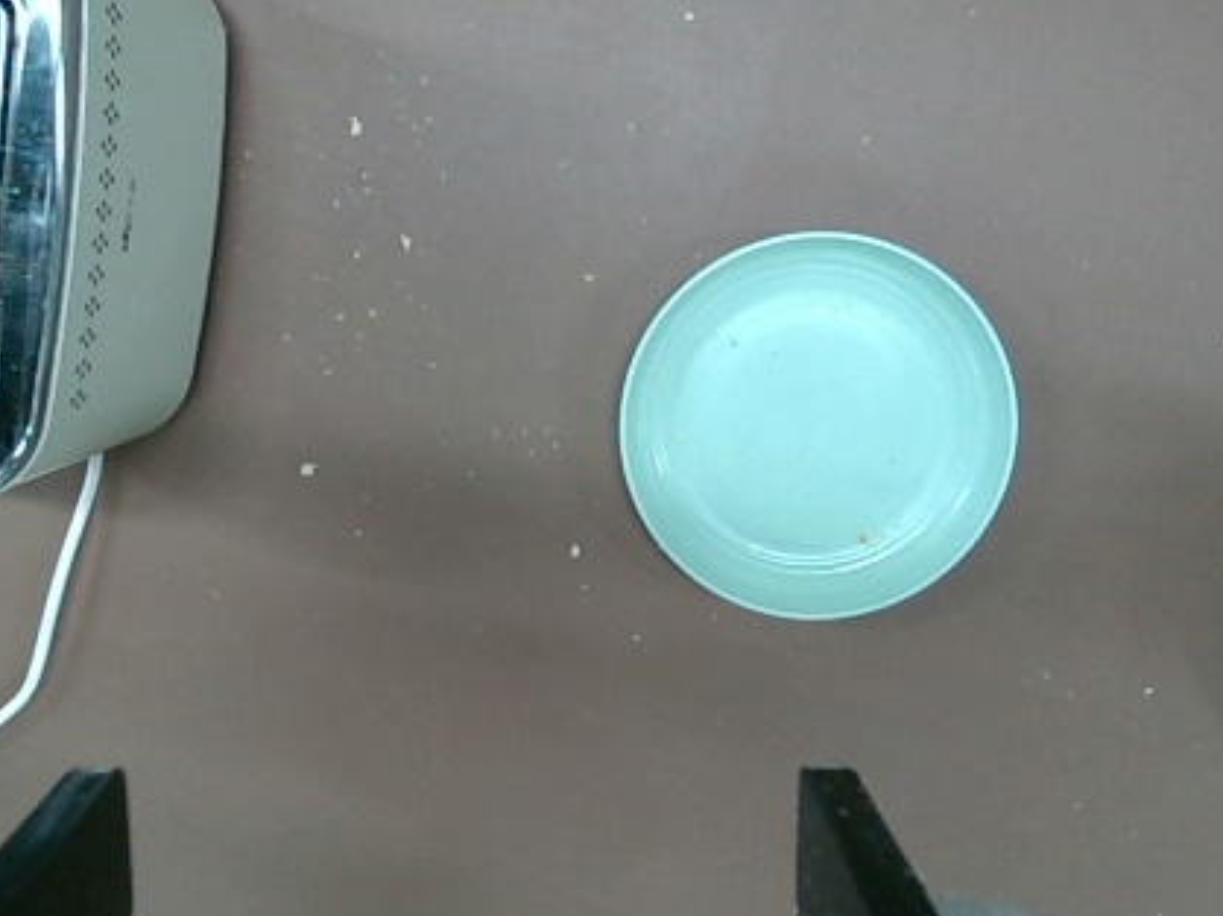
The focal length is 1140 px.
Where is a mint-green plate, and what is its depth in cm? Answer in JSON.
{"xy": [817, 402], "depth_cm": 58.5}
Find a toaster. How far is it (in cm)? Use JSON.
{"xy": [13, 329], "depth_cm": 43.2}
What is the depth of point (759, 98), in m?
0.576
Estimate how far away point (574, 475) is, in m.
0.605
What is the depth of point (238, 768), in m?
0.638
